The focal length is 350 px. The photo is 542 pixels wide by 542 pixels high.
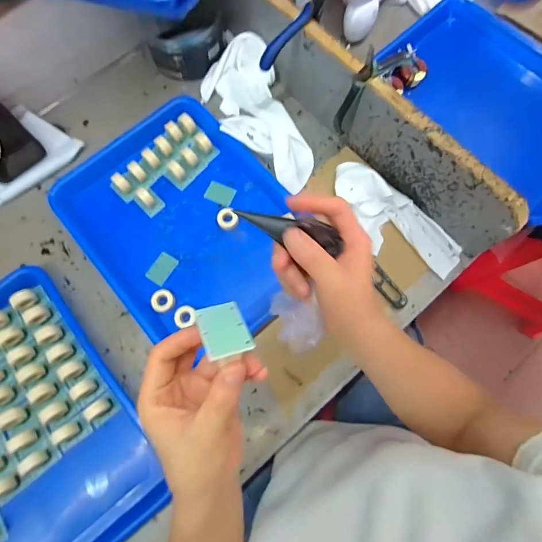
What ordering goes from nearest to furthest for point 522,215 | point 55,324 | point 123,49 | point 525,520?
point 525,520 → point 522,215 → point 55,324 → point 123,49

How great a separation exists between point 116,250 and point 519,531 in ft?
1.53

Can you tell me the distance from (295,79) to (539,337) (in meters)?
1.15

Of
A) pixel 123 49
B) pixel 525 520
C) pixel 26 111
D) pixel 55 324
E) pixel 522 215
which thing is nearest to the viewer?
pixel 525 520

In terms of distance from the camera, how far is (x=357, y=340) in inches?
12.07

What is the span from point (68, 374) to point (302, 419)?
28.0 cm

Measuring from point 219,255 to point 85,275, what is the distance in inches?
7.15

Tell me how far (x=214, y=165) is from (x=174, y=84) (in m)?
0.17

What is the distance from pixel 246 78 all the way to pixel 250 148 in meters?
0.13

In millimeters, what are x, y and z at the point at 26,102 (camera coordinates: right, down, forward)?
(-358, -246, 504)

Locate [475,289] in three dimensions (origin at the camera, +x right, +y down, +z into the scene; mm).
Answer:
(605, 53, 1021)

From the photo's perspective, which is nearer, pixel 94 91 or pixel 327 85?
pixel 327 85

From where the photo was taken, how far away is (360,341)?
1.005 feet

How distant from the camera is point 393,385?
0.33 metres

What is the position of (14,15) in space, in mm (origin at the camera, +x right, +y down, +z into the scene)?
(-343, -342, 462)

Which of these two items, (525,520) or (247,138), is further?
(247,138)

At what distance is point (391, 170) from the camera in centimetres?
46.1

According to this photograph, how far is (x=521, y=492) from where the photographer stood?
0.21 meters

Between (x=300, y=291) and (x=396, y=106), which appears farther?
(x=396, y=106)

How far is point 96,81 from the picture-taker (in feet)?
1.77

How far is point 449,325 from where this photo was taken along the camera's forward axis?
108.1 cm

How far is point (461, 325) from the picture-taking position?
1.06m

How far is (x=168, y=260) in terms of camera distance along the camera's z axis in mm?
462
